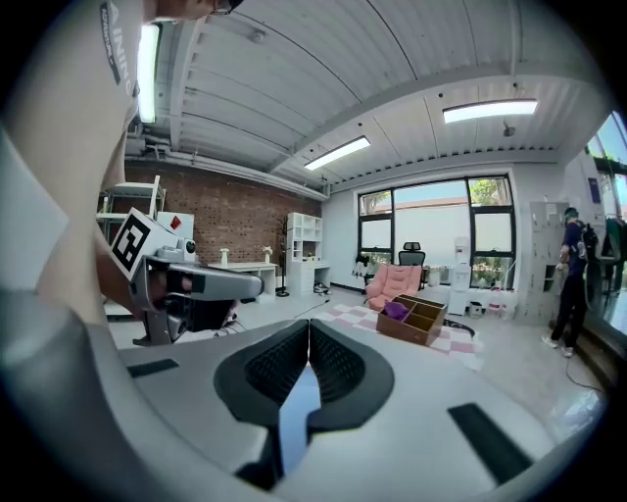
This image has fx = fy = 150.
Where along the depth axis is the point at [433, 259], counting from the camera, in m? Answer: 2.625 m
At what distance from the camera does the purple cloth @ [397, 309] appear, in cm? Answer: 44.8 cm
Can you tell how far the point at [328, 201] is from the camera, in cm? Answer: 430.1 cm
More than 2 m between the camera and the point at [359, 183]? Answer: yes
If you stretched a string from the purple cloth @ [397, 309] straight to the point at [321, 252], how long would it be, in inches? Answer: 150.8 in
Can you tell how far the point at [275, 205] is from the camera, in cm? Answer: 341.0 cm
